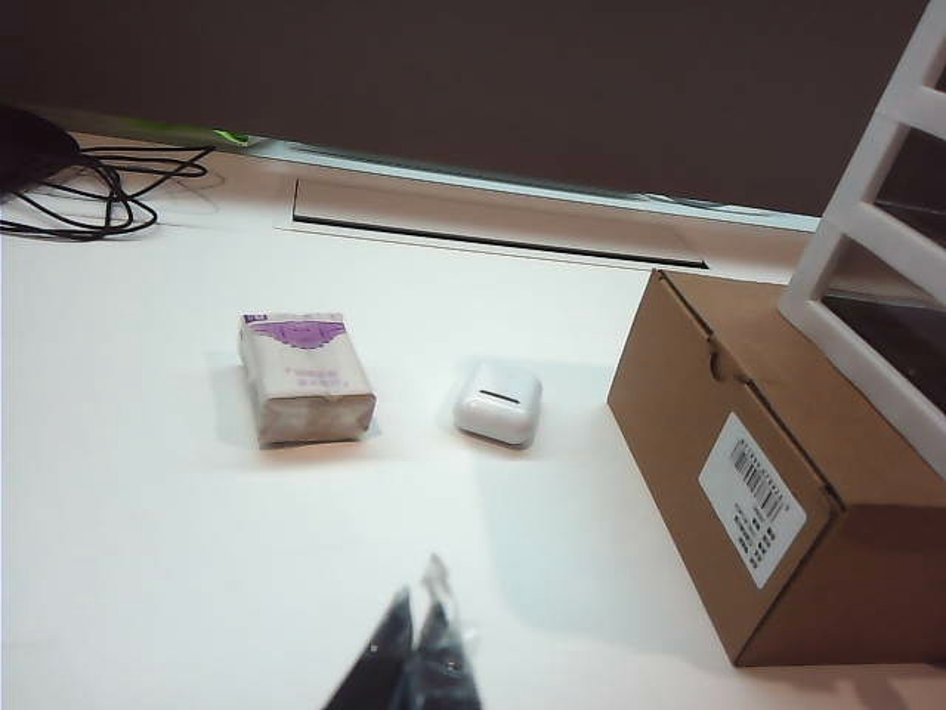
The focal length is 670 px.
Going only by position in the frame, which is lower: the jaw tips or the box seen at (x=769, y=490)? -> The jaw tips
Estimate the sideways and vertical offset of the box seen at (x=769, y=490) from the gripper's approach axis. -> Right by 0.114 meters and down by 0.087 meters
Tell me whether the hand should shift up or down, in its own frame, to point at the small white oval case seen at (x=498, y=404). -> Down
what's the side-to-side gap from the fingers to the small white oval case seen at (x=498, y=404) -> Right by 0.014 meters
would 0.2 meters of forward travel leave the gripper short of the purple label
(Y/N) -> Y
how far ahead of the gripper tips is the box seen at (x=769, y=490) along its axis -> 0.133 meters
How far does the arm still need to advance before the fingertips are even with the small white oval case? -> 0.222 meters
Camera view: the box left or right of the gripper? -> Right
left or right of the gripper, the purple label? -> Left
